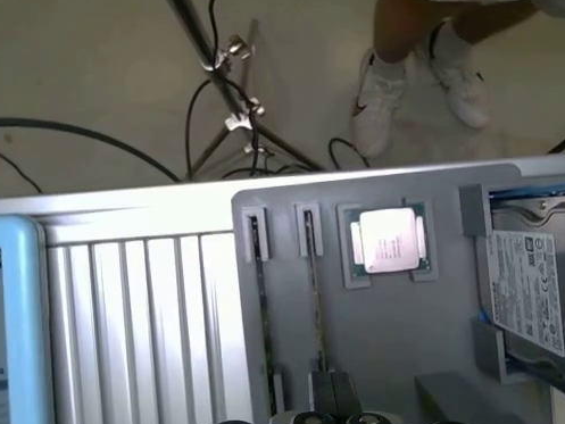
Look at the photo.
What depth would a depth sensor at the camera report for the point at (222, 152)?
1. 1.118 m
2. 0.593 m
1.
In this picture, how far from the camera is the point at (180, 31)?
1. 1.174 m
2. 0.684 m
1.
Tell me the distance between the camera and the point at (94, 201).
1. 1.062 m
2. 0.584 m
3. 1.931 m
4. 0.322 m
4.
